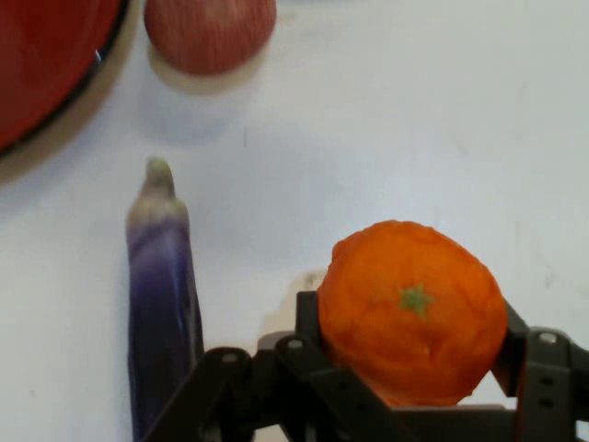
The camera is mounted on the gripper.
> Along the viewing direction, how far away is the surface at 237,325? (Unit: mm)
roughly 291 mm
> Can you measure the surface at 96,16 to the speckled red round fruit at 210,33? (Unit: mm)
roughly 73 mm
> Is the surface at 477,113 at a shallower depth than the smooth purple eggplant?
no
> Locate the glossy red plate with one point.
47,63
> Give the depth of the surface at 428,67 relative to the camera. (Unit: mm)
roughly 309 mm
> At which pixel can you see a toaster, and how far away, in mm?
This photo doesn't show any toaster.
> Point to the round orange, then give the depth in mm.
413,312, 142 mm
